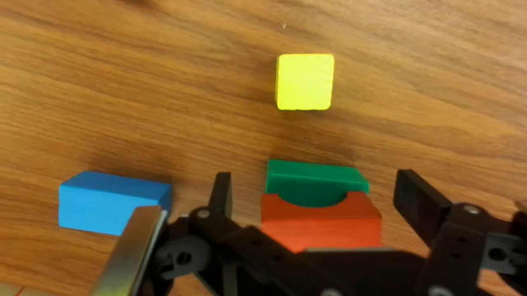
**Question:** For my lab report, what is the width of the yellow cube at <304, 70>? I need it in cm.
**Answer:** 3.0 centimetres or so.

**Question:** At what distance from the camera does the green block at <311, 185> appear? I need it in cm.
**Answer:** About 18.0 centimetres.

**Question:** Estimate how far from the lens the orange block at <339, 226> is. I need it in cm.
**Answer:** It's 15.6 centimetres away.

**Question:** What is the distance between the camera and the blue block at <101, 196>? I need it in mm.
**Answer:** Around 181 millimetres.

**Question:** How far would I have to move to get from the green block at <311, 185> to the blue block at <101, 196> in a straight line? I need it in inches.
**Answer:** Estimated: 4.9 inches.

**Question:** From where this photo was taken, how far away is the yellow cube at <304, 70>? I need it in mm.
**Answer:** It's about 162 millimetres away.

